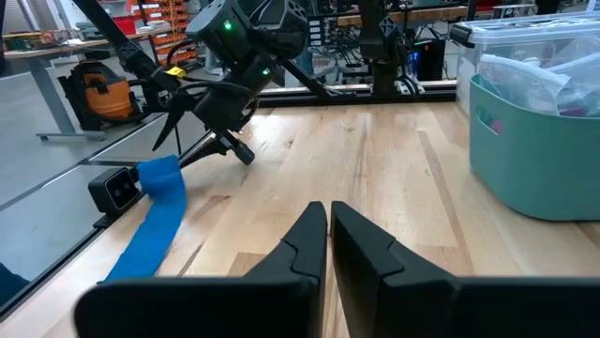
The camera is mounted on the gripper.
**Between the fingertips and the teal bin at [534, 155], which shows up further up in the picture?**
the teal bin at [534, 155]

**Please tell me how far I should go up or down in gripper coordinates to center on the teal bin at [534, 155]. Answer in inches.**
down by 1.4 inches

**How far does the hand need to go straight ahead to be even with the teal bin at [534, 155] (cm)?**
17.6 centimetres

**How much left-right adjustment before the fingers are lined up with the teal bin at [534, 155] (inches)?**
right by 8.4 inches

